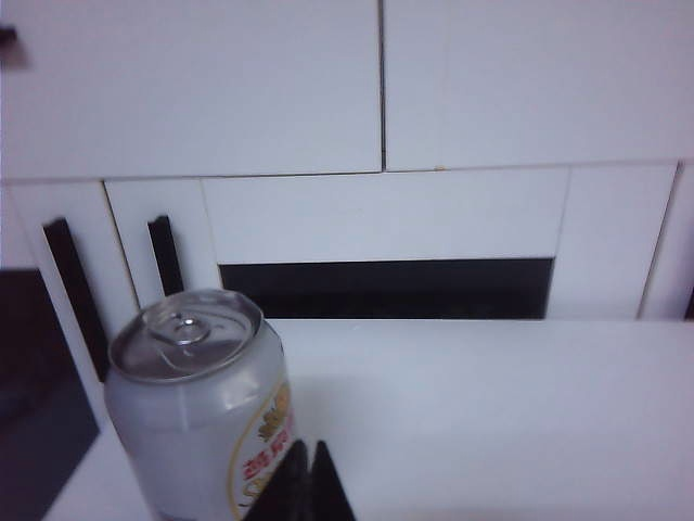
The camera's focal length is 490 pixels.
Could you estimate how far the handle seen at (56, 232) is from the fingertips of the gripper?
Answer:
340 millimeters
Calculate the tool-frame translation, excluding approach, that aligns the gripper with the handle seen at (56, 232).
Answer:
212 millimeters to the left; 90 millimeters down
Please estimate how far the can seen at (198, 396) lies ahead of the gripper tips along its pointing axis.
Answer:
46 millimeters
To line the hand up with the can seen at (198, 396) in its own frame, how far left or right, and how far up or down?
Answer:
40 millimeters to the left; 36 millimeters down
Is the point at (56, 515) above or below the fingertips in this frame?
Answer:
below
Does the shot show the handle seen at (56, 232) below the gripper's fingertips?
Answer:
no
